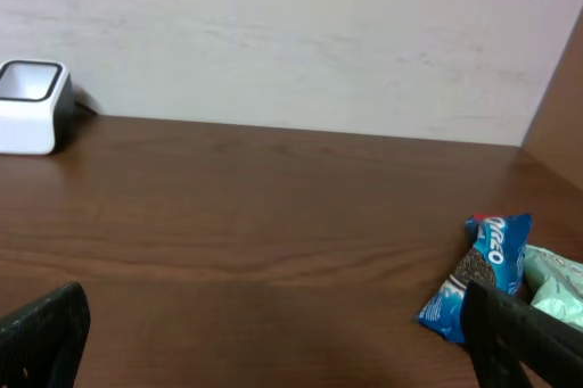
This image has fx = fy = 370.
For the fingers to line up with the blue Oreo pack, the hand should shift 19.1 centimeters right.
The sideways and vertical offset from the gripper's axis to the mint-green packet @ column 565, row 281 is 27.0 centimeters right and 15.2 centimeters down.
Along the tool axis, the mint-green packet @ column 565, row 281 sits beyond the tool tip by 19.8 centimeters.
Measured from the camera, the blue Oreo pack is 31.7 centimeters away.
